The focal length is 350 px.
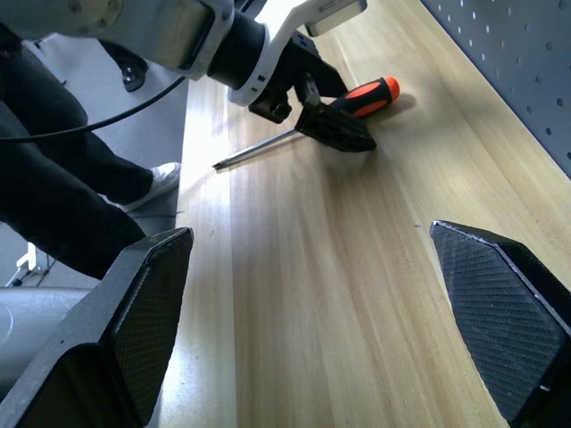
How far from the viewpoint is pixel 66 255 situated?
82.4cm

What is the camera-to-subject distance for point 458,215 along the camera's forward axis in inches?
9.39

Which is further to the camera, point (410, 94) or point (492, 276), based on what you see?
point (410, 94)

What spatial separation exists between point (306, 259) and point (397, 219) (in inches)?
2.80

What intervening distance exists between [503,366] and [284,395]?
166 mm

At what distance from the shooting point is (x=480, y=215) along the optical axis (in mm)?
234

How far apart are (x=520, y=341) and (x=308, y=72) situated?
25.0 cm

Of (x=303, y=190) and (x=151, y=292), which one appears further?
(x=303, y=190)

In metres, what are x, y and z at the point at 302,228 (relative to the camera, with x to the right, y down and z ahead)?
(0.018, 0.011, 0.274)

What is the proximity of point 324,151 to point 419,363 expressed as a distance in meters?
0.186

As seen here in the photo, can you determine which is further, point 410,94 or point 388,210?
point 410,94

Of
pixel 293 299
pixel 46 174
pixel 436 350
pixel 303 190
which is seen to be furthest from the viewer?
pixel 46 174

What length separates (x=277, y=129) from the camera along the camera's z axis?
35.0 cm

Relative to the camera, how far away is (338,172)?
0.294 metres

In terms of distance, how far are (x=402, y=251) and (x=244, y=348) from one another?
125mm

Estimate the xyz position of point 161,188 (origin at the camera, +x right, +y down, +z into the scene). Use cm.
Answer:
(-45.6, -9.9, 135.6)

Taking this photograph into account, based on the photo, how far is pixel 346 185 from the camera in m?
0.284

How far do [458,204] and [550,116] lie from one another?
8.7cm

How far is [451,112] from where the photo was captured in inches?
11.47

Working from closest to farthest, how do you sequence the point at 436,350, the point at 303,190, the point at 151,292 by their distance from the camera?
the point at 151,292
the point at 436,350
the point at 303,190

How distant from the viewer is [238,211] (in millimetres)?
306

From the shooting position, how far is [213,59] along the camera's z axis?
24.4 centimetres

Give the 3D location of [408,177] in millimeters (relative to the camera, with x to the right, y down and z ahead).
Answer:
(98, -28, 269)
